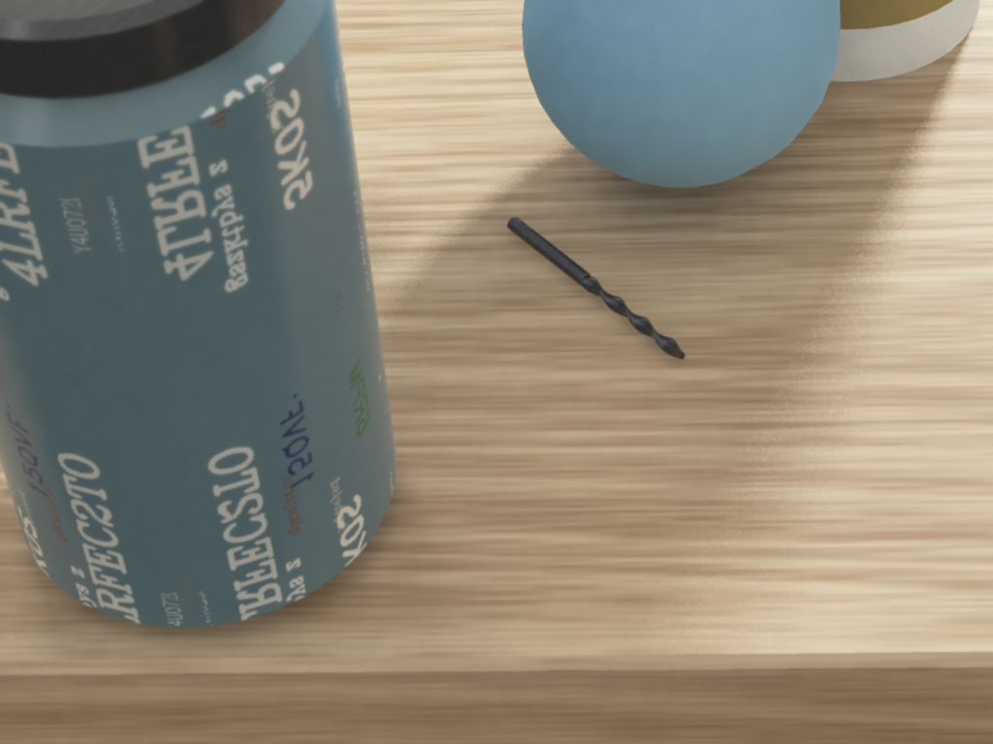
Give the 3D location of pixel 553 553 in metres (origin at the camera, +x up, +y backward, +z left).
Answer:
(-0.034, -0.472, -0.011)

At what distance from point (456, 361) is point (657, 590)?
72 mm

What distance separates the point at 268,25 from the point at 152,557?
109mm

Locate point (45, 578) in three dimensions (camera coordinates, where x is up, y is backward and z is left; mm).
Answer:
(-39, -475, 86)

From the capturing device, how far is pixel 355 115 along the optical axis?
562 mm

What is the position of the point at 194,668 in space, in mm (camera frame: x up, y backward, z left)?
(-55, -460, 56)

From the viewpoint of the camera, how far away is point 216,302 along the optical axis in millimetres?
401

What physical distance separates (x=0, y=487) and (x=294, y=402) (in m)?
0.092

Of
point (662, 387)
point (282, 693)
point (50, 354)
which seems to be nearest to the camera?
point (50, 354)

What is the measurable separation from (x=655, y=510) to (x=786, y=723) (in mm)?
47

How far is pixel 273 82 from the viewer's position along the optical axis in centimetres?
38.1

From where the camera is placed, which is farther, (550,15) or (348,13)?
(348,13)

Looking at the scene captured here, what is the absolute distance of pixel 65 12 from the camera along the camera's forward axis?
0.362 metres

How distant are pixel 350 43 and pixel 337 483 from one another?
0.533 ft

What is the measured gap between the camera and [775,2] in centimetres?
49.5

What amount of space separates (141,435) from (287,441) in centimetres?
2.7

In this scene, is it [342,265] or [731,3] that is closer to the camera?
[342,265]

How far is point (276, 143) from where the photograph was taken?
15.30 inches

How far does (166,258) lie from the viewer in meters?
0.390

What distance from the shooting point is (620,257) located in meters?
0.526

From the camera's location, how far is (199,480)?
42.9 cm

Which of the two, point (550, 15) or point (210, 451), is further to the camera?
point (550, 15)

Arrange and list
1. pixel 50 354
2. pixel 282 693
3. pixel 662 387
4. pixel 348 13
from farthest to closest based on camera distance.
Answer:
pixel 348 13 → pixel 662 387 → pixel 282 693 → pixel 50 354
